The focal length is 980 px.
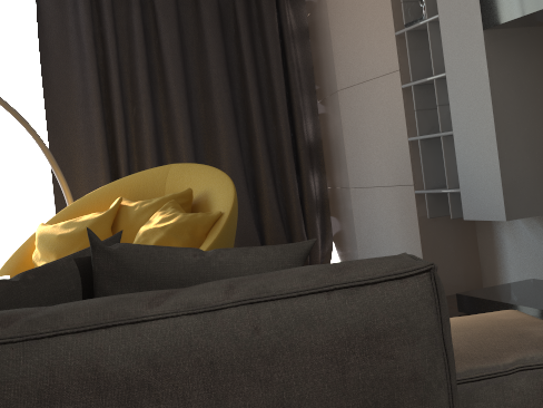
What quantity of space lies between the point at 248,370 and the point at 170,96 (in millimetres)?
5946

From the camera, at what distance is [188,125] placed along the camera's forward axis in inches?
300

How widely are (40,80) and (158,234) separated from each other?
8.65ft

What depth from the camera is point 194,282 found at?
2103 millimetres

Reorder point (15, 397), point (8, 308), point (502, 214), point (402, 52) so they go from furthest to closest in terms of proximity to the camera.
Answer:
point (402, 52), point (502, 214), point (8, 308), point (15, 397)

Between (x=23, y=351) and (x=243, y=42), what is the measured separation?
6.15 metres

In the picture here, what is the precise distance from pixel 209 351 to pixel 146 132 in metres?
5.85

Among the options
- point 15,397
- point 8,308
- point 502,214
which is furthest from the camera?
point 502,214

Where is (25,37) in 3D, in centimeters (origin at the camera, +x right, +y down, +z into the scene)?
(-178, -123, 765)

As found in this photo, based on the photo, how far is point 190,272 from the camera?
2104 millimetres

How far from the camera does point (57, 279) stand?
2.15 metres

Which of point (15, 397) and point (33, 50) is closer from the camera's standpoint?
point (15, 397)

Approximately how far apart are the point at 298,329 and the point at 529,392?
661mm

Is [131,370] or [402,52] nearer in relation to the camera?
[131,370]

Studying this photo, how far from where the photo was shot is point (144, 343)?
1.80 metres

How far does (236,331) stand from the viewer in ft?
5.92

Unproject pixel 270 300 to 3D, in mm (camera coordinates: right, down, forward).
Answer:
(1, 175, 1833)

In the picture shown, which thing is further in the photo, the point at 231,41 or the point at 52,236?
the point at 231,41

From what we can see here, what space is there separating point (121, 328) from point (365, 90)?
4804mm

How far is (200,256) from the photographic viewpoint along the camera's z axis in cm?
213

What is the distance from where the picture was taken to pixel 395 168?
6.11 metres

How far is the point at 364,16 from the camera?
628cm

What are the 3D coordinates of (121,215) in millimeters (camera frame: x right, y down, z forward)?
(-841, 63, 5936)
